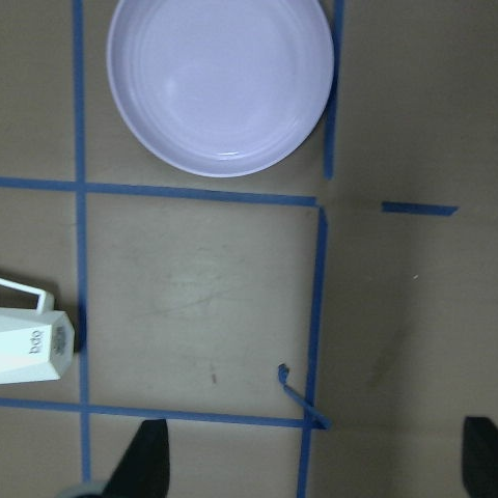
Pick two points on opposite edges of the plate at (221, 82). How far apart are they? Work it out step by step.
True size ≈ 19.6 cm
Opposite edges: (111, 88), (330, 88)
Apparent size = 330 − 111 = 219 px
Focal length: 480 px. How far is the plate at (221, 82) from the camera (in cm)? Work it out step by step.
Depth = focal length × true size ÷ apparent size = 480 × 19.6 ÷ 219 = 43.0 cm
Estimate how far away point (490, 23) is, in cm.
43.7
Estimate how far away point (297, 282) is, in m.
0.49
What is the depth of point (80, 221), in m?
0.48
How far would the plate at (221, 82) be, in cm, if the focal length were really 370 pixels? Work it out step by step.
Depth = focal length × true size ÷ apparent size = 370 × 19.6 ÷ 219 = 33.1 cm
